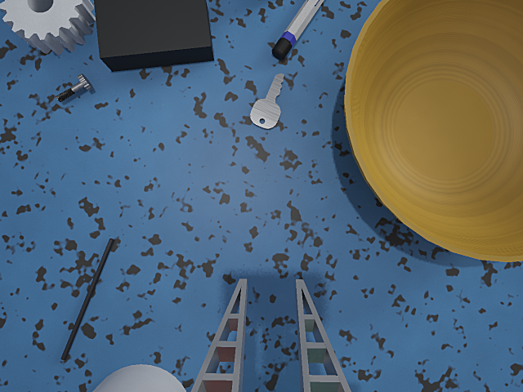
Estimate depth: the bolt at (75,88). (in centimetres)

23.2 centimetres

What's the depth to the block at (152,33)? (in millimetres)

224 millimetres

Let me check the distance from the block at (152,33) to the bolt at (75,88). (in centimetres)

6.5 centimetres

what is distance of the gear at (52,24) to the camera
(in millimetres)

222 millimetres

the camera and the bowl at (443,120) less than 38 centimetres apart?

yes

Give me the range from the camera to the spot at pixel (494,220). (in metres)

0.221 metres

